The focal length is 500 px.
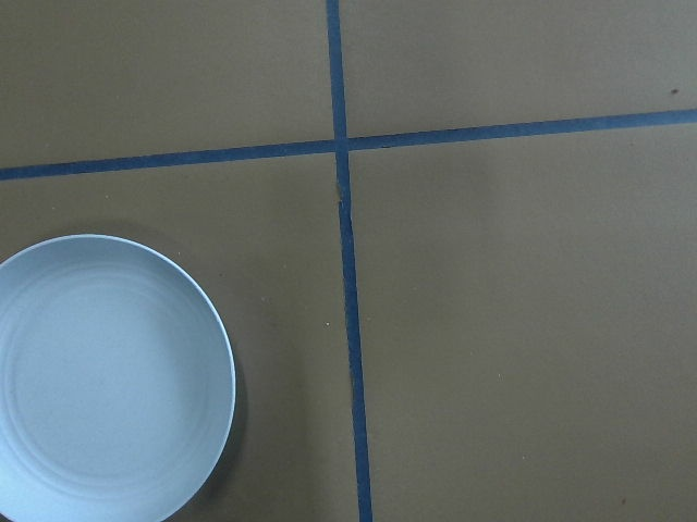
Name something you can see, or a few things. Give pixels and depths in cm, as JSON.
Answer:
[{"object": "blue plate", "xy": [109, 374], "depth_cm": 40.4}]

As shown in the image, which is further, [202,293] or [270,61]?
[270,61]

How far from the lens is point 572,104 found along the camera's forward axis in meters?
0.40

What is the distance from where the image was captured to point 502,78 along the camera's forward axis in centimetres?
40.4

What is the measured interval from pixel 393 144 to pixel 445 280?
11.7 centimetres

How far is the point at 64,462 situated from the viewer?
401 millimetres

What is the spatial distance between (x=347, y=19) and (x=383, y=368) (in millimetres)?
284

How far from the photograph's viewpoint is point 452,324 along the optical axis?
39.8 centimetres

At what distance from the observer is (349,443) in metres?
0.40

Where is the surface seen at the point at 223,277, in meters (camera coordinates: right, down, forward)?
(-0.102, 0.015, 0.406)

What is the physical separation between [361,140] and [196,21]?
0.17 meters

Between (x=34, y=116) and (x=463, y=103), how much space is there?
35.4 centimetres

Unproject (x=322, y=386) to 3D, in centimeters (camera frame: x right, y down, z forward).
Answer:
(-2.1, 10.1, 40.0)

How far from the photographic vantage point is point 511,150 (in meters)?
0.40

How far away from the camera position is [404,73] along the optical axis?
40.7 centimetres

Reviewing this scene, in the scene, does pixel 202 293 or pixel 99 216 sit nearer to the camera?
pixel 202 293

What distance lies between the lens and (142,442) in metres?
0.40
